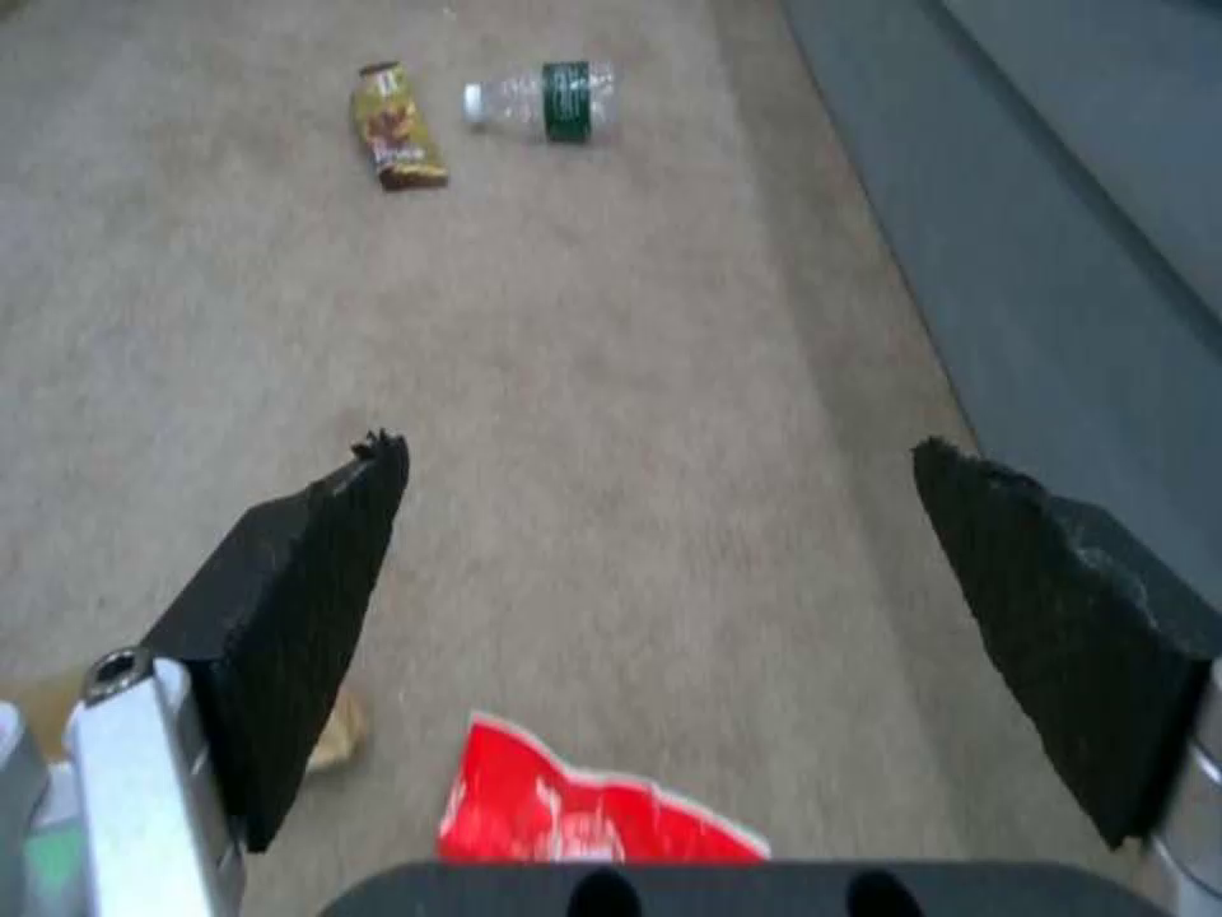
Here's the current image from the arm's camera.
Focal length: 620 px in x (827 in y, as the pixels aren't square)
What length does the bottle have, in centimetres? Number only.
17.3
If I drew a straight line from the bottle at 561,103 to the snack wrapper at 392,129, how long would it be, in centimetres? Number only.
18.8
